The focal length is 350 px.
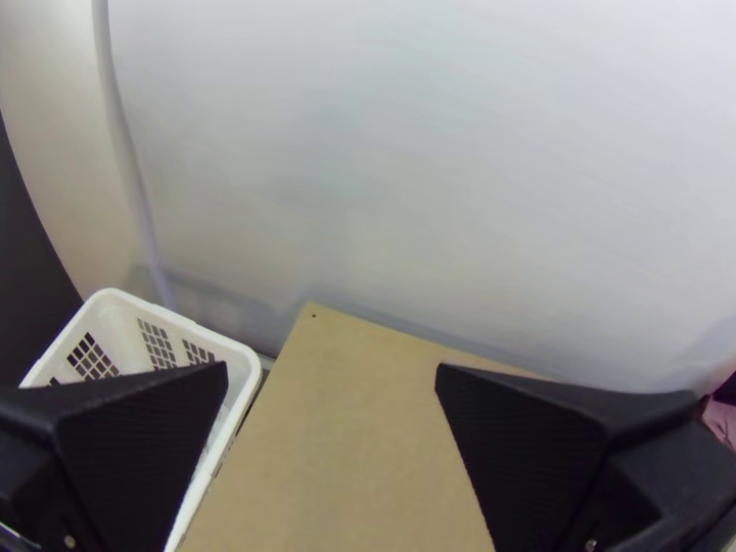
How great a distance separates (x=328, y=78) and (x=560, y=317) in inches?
21.93

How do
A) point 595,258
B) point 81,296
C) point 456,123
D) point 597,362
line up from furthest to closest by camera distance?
1. point 81,296
2. point 597,362
3. point 595,258
4. point 456,123

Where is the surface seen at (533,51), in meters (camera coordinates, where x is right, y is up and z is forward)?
(0.206, 0.267, 0.327)

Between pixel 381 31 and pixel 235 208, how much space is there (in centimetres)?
40.2

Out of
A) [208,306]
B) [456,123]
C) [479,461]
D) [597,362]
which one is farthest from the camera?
[208,306]

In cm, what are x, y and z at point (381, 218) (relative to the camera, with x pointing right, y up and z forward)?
(2.2, 9.1, 55.0)

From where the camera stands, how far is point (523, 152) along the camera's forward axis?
0.42 metres

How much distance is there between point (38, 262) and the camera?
805mm

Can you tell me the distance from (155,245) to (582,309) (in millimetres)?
928

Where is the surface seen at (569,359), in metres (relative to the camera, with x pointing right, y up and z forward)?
(0.434, -0.172, 0.649)

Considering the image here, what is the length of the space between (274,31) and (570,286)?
1.980 feet

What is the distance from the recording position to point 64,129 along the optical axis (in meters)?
0.51

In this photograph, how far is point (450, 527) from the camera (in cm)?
40.2

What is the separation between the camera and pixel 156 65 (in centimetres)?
42.6

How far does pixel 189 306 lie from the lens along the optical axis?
0.87 m

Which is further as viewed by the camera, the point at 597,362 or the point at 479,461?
the point at 597,362

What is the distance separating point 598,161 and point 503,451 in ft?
1.55

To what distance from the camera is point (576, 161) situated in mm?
403

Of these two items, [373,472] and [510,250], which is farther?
[510,250]

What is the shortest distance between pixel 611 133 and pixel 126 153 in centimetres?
83.4

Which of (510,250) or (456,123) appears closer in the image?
(456,123)

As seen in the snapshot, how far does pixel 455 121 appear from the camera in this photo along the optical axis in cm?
41.8

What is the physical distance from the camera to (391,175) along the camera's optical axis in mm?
496
